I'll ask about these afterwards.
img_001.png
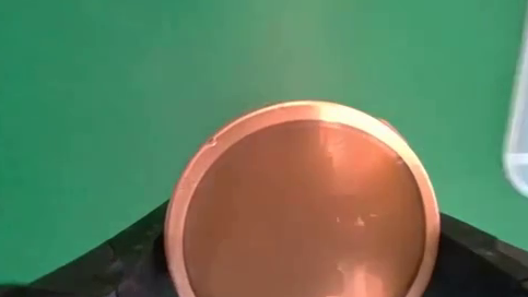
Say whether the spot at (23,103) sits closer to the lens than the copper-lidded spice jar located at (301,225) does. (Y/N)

N

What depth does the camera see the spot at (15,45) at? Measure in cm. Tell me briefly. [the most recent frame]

It's roughly 19.5 centimetres from the lens.

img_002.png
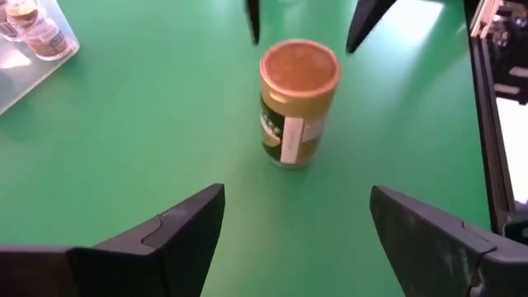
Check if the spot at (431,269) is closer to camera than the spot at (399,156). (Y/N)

Y

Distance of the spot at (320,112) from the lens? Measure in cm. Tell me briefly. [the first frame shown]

About 8.2 centimetres from the camera.

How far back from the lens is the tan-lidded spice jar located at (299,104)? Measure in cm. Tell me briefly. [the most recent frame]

Its depth is about 18.9 centimetres.

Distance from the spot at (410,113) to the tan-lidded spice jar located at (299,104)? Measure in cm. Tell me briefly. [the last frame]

Around 19.1 centimetres.

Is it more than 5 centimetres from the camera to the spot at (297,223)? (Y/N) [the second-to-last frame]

Y

